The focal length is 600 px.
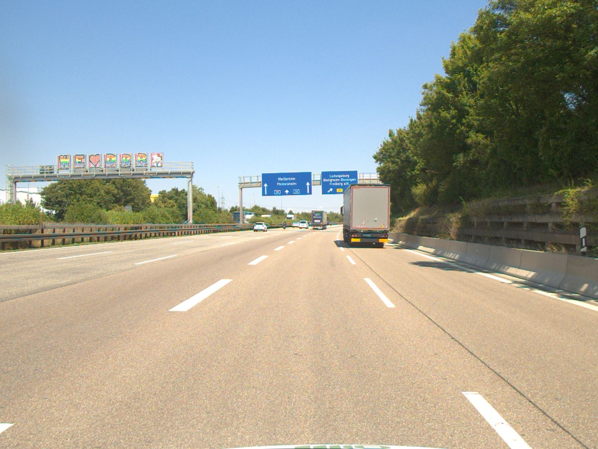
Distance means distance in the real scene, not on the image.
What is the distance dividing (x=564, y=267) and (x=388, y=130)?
56.4 m

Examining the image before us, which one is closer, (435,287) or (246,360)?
(246,360)

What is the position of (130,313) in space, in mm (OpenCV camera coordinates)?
(-2848, 1429, 10275)

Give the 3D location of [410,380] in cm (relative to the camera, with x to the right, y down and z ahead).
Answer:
(113, 150, 609)

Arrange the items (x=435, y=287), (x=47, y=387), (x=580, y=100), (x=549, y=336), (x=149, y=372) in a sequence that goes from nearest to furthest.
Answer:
(x=47, y=387) → (x=149, y=372) → (x=549, y=336) → (x=435, y=287) → (x=580, y=100)

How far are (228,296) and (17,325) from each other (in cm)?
464

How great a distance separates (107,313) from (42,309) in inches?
47.2

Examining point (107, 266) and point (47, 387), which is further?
point (107, 266)

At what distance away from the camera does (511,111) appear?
27207mm

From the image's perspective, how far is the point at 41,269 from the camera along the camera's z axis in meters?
18.6

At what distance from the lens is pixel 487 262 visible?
72.8ft

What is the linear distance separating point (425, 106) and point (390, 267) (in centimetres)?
2090

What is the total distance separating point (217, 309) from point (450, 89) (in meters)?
28.5

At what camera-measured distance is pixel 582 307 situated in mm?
11583

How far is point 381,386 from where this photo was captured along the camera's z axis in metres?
5.75

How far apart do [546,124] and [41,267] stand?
1891 cm

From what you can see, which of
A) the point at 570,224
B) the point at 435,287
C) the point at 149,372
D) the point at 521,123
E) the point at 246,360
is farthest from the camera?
the point at 521,123

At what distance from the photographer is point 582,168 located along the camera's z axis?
69.9 ft

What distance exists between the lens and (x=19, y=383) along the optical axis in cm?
577

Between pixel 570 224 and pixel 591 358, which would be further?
pixel 570 224

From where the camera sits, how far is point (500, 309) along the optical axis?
36.8 ft

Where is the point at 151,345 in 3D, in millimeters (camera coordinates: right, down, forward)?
(-1850, 1447, 7594)

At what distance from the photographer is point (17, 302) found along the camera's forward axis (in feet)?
36.8
